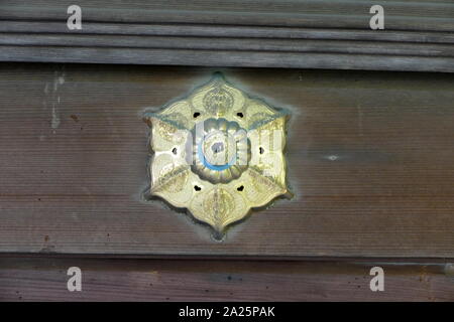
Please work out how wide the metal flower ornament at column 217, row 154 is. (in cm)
14.6 cm, roughly.

